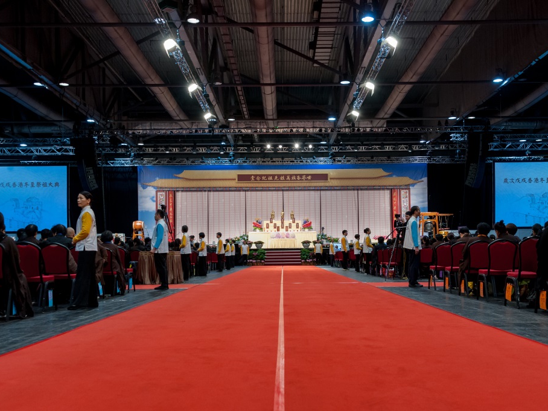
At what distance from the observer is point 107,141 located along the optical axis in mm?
19269

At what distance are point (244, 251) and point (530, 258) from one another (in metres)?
17.0

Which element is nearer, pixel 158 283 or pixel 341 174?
pixel 158 283

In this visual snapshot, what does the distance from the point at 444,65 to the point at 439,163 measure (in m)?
9.11

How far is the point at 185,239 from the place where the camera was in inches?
442

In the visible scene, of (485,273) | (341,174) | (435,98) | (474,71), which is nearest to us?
(485,273)

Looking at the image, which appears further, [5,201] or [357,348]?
[5,201]

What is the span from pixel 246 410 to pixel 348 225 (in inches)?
936

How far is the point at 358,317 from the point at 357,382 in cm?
223

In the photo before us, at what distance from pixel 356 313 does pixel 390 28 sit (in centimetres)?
578

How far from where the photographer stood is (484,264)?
641cm

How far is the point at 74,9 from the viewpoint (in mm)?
10188

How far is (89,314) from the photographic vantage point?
16.9ft

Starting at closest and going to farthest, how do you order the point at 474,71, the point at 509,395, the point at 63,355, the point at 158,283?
the point at 509,395, the point at 63,355, the point at 158,283, the point at 474,71

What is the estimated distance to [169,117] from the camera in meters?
18.4

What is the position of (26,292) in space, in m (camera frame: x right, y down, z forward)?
(-2.57, 0.90, 5.01)

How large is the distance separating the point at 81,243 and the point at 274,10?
746cm

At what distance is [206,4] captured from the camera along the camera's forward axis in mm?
9570

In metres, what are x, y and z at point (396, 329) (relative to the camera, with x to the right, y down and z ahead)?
(0.96, 0.97, 3.73)

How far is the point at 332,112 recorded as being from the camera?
15712 mm

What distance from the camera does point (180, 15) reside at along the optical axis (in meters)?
8.29

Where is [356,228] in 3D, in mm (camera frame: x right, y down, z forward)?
(4347, 1211, 25135)

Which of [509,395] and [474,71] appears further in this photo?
[474,71]
